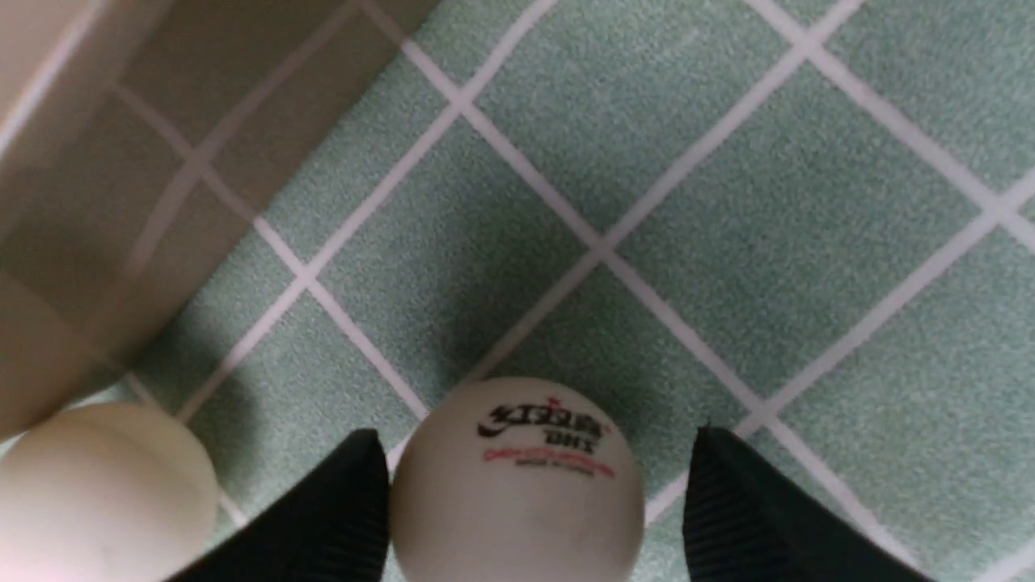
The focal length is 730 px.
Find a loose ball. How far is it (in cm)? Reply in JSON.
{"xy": [97, 493], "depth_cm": 12.5}
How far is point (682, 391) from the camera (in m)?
0.128
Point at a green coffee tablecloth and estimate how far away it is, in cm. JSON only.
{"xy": [728, 202], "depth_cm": 12.6}
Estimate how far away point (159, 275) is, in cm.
13.0
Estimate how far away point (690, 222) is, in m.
0.127
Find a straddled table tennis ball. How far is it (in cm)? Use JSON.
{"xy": [518, 493], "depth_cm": 9.9}
